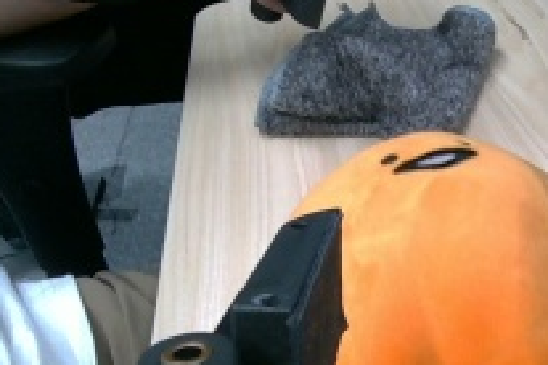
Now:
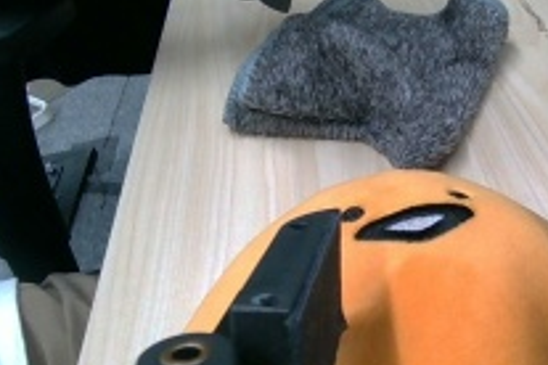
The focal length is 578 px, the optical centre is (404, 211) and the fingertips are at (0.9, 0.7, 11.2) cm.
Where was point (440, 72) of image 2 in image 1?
[439, 75]
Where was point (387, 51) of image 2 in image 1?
[395, 59]
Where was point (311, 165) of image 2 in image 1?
[333, 157]
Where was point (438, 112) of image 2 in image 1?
[440, 106]
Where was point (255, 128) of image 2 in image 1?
[283, 129]
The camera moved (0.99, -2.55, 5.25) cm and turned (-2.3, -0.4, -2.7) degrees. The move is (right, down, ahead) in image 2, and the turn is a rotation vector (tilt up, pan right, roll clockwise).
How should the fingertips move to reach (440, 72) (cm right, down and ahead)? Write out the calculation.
Same point in image 1: (439, 75)
Lens distortion: small
With the camera's turn undone = (439, 75) rotated by (2.3, 0.4, 2.7) degrees = (450, 52)
Parallax in y = 52 − 72 = -20 px
Pixels from centre = 52 − 211 = -159 px
Depth = (focal length × move down − pixels from centre × move ahead) ÷ parallax = (578 × (-2.55) − (-159) × 5.25) ÷ (-20) = (-1473.9 − (-834.75)) ÷ (-20) = -639.15 ÷ (-20) = 32.0 cm
Right of the camera = (x − centre x) × depth ÷ focal length = (440 − 404) × 32.0 ÷ 578 = 2.0 cm
Down from the camera = (y − centre y) × depth ÷ focal length = (72 − 211) × 32.0 ÷ 578 = -7.7 cm
Offset = (right, down, depth) − fingertips = (2.0, -7.7, 32.0) − (0.9, 0.7, 11.2) = (1.1, -8.4, 20.8) cm
Would closing now pinch that exact spot? no
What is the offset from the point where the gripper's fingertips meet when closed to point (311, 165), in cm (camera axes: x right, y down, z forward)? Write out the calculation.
Same point in image 1: (333, 157)
Lens distortion: small
With the camera's turn undone = (333, 157) rotated by (2.3, 0.4, 2.7) degrees = (340, 130)
Parallax in y = 130 − 165 = -35 px
Pixels from centre = 130 − 211 = -81 px
Depth = (focal length × move down − pixels from centre × move ahead) ÷ parallax = (578 × (-2.55) − (-81) × 5.25) ÷ (-35) = (-1473.9 − (-425.25)) ÷ (-35) = -1048.65 ÷ (-35) = 30.0 cm
Right of the camera = (x − centre x) × depth ÷ focal length = (311 − 404) × 30.0 ÷ 578 = -4.8 cm
Down from the camera = (y − centre y) × depth ÷ focal length = (165 − 211) × 30.0 ÷ 578 = -2.4 cm
Offset = (right, down, depth) − fingertips = (-4.8, -2.4, 30.0) − (0.9, 0.7, 11.2) = (-5.7, -3.1, 18.8) cm
Would closing now pinch that exact spot? no
